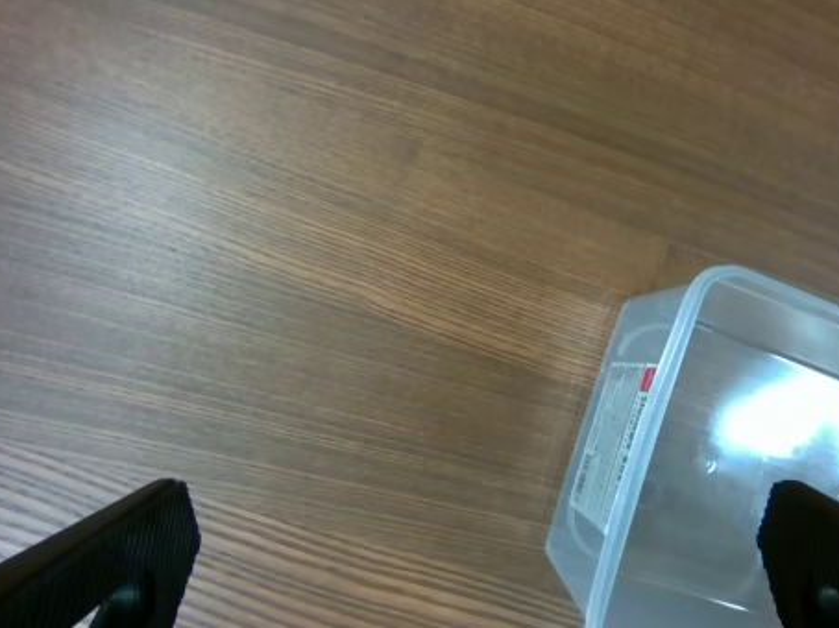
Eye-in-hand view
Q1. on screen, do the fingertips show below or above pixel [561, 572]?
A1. The fingertips appear above pixel [561, 572] in the camera image.

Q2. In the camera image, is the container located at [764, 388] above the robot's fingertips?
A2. Yes.

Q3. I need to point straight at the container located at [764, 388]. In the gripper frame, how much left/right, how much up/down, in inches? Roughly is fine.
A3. It's 7 in to the right and 6 in down.

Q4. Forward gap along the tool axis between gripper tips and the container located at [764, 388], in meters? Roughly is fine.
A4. 0.25 m along the approach axis.

